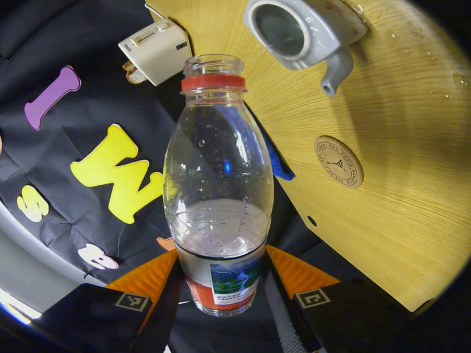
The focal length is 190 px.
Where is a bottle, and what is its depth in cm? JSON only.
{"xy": [218, 191], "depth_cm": 8.4}
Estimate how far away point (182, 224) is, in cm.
9.1
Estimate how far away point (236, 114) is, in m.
0.087
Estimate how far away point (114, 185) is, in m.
0.613
